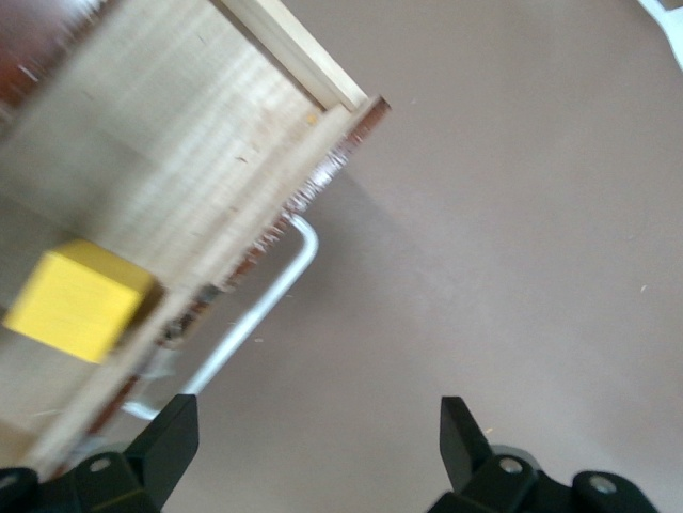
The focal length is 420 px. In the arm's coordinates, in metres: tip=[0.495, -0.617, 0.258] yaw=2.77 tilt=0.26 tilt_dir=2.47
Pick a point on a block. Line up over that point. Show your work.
Block: at (79, 299)
Where the gripper would land: (269, 282)
Offset right in the image: about -0.114 m
Offset up in the image: about 0.034 m (measured in the arm's xy plane; from this camera angle, the point appears below the landing spot)
Image right, in the arm's axes = (cos(yaw), sin(yaw)) = (cos(2.77), sin(2.77)) = (-0.932, 0.363)
Image up, in the arm's axes = (-sin(yaw), cos(yaw)) = (-0.363, -0.932)
Move = offset right * image right + offset up * image up = -0.114 * (-0.932, 0.363) + 0.034 * (-0.363, -0.932) = (0.094, -0.073) m
Target = tip + move = (0.495, -0.617) + (0.094, -0.073) = (0.589, -0.690) m
Distance to move = sqrt(0.094^2 + (-0.073)^2) = 0.119 m
Already lined up (within 0.02 m)? 0.119 >= 0.02, so no
